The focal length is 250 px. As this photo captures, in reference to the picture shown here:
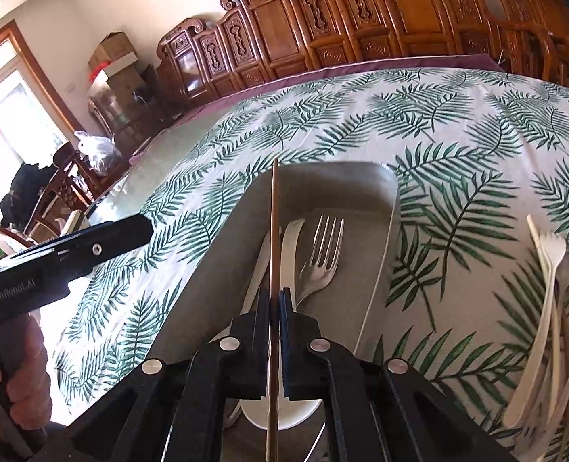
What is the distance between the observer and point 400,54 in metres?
0.81

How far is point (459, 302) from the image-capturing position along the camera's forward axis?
0.430 feet

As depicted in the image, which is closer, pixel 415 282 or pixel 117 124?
pixel 415 282

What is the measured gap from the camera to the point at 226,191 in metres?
0.32

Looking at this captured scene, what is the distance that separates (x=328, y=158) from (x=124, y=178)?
2.358 ft

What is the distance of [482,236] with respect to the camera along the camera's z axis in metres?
0.15

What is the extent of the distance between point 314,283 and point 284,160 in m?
0.19

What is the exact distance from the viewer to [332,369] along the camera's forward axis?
0.221ft

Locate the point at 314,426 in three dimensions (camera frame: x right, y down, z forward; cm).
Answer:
(2.0, 11.9, 11.6)

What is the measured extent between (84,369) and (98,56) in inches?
88.40

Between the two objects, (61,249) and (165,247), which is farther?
(165,247)

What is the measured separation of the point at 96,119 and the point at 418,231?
2227 millimetres

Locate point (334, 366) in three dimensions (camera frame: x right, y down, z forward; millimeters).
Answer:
(16, 43, 69)

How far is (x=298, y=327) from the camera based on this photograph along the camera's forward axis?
0.301 ft

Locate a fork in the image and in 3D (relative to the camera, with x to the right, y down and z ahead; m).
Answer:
(322, 253), at (0.030, 0.018, 0.197)

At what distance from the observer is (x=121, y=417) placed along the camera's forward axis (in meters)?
0.04

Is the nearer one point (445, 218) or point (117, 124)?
point (445, 218)

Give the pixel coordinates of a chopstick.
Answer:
[274,220]

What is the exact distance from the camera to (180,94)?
5.001 ft
